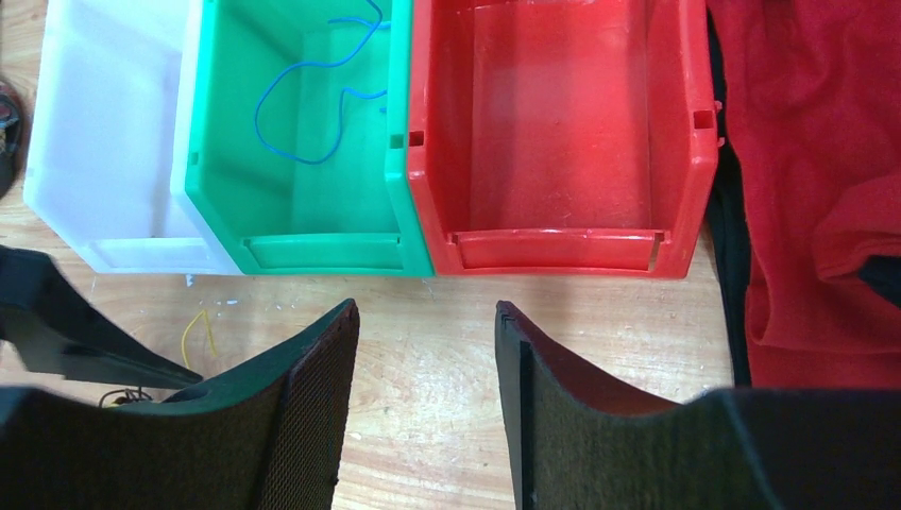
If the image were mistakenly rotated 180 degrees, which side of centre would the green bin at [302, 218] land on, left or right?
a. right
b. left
a. right
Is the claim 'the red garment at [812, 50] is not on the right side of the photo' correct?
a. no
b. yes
a. no
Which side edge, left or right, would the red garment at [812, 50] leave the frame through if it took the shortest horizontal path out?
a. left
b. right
b. right
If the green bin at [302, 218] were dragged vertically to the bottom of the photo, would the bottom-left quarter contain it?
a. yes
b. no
a. yes
